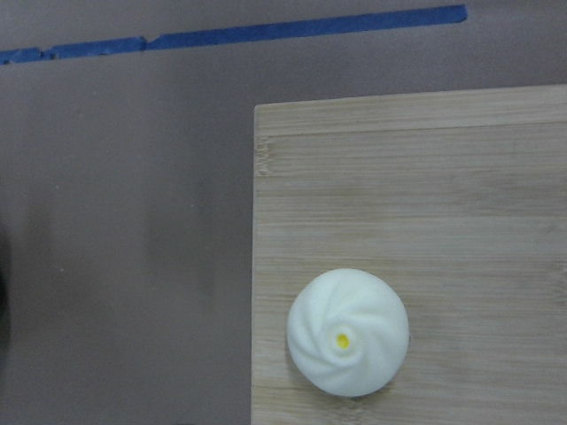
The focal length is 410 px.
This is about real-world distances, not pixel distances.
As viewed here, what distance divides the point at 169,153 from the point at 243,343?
0.125 m

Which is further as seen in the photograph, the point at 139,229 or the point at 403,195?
the point at 139,229

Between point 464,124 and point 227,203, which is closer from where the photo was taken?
point 464,124

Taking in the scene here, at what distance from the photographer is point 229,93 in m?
0.252

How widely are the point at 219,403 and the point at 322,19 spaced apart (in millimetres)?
237

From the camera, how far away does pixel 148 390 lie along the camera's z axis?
250 mm

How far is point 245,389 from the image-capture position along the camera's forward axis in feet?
0.783

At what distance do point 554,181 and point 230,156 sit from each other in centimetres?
17.4

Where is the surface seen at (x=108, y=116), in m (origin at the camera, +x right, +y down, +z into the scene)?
(-0.115, -0.062, 0.267)

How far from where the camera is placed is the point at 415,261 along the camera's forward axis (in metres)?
0.213

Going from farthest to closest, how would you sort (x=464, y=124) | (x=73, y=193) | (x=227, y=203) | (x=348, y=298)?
(x=73, y=193) → (x=227, y=203) → (x=464, y=124) → (x=348, y=298)

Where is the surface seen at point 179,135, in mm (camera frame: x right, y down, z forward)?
(-66, -48, 257)

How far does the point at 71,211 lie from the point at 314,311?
6.98 inches

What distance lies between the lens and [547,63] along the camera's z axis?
220 millimetres

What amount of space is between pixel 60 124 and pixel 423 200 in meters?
0.235

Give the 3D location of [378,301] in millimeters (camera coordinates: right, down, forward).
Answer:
(43, 42, 189)

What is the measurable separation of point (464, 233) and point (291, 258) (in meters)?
0.091

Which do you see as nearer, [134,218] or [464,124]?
[464,124]

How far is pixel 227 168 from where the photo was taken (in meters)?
0.249

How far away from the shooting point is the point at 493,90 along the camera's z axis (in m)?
0.212

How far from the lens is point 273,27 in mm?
250

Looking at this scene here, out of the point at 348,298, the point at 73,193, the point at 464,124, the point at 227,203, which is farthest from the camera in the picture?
the point at 73,193

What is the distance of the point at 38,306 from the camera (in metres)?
0.268
